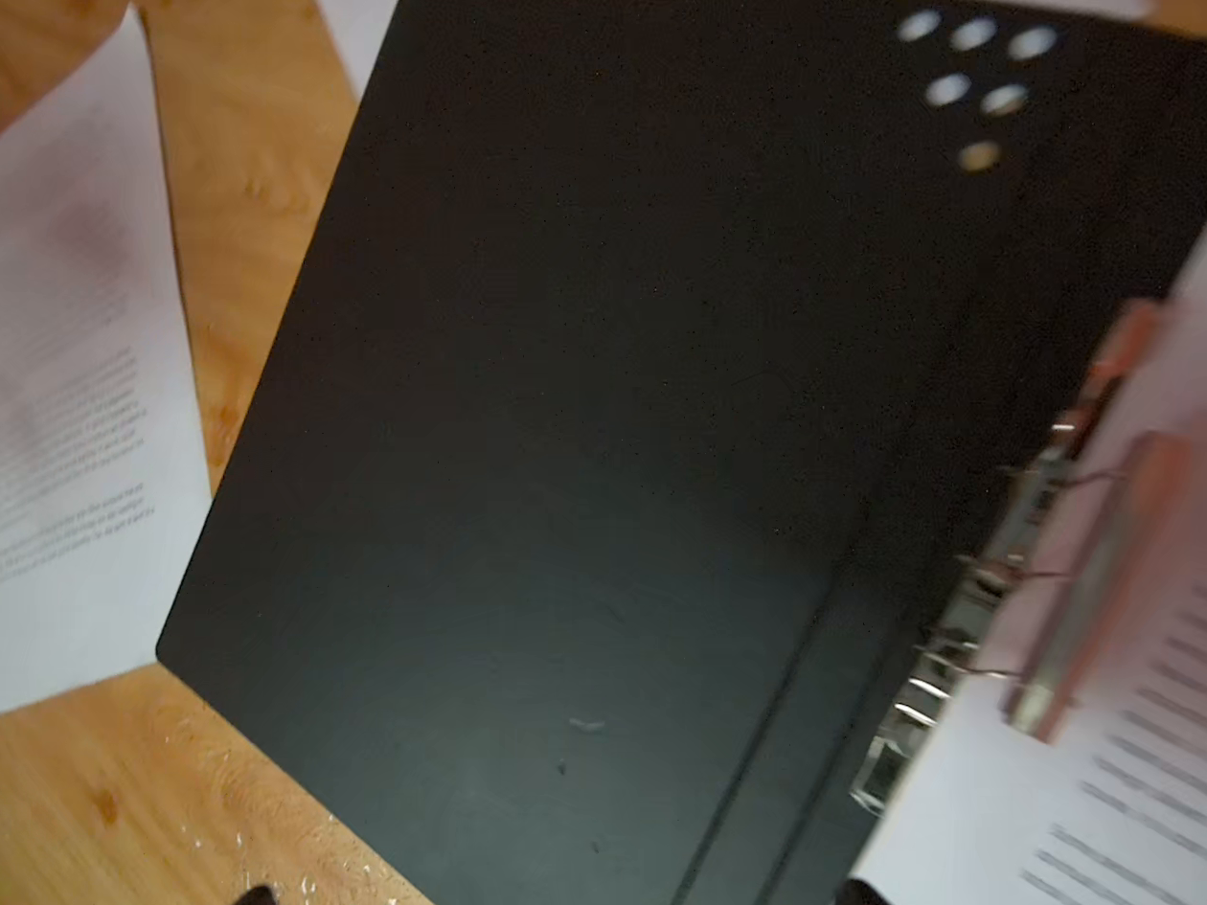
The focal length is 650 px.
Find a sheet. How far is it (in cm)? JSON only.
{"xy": [52, 377], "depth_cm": 32.8}
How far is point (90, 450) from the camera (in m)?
0.31
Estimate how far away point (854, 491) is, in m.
0.18
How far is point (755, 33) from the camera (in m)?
0.20
